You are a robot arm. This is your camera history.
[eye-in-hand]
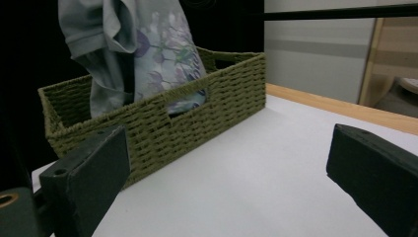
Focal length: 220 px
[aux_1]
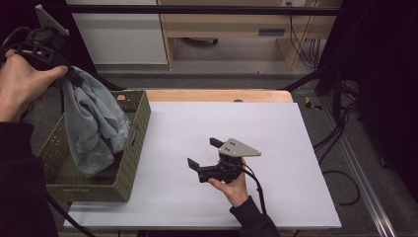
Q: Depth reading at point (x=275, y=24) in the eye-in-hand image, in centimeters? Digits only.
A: 155.5
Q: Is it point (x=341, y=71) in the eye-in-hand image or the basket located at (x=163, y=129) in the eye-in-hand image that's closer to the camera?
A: basket located at (x=163, y=129) in the eye-in-hand image
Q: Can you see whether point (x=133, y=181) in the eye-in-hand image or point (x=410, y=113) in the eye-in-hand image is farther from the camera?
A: point (x=410, y=113) in the eye-in-hand image
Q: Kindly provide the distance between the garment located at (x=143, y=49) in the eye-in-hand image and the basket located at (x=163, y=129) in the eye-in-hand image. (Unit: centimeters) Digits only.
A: 11.8
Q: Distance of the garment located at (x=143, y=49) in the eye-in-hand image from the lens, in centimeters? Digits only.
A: 30.3
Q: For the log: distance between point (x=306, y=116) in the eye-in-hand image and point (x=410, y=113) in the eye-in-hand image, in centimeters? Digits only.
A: 154.3
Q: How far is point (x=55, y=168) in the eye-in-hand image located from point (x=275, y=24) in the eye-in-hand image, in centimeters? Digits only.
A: 173.3
